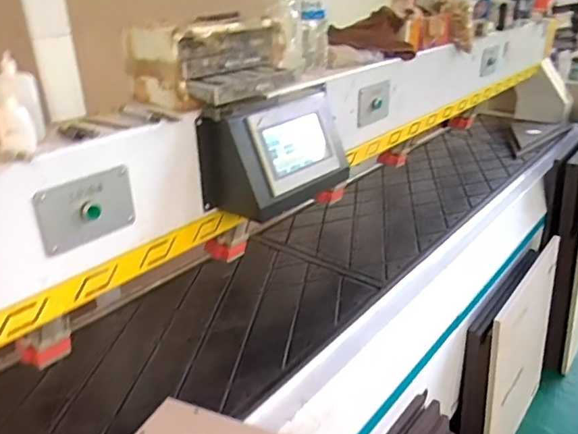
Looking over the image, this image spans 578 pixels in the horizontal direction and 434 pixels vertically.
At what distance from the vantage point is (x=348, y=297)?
122.8cm

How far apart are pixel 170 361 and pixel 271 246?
0.508 metres

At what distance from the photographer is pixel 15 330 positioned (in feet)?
2.437

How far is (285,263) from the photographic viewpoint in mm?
1365

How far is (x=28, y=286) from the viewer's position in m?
0.741

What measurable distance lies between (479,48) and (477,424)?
131.3 cm

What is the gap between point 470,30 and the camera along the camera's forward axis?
5.911 ft

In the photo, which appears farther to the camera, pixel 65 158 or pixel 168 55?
pixel 168 55

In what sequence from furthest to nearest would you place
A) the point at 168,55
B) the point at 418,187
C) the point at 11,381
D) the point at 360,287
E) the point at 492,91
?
the point at 492,91, the point at 418,187, the point at 360,287, the point at 11,381, the point at 168,55

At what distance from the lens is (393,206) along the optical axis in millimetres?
1702

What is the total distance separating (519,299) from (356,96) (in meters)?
1.136

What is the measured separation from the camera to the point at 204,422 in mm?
841

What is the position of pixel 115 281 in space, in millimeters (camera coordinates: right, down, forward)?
(-279, 105, 845)

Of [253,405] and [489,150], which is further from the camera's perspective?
[489,150]

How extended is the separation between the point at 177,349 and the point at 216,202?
32.5 centimetres

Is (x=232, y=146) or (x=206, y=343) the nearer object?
(x=232, y=146)

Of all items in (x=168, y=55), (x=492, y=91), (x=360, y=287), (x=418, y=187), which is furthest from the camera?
(x=492, y=91)

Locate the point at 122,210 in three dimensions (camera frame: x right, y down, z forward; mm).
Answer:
(-264, -11, 832)

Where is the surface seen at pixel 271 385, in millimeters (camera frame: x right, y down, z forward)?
(-31, 303, 942)

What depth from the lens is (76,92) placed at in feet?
6.449

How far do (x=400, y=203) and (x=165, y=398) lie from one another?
3.495 ft

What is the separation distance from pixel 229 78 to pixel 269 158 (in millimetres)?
160

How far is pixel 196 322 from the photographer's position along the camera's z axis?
45.46 inches
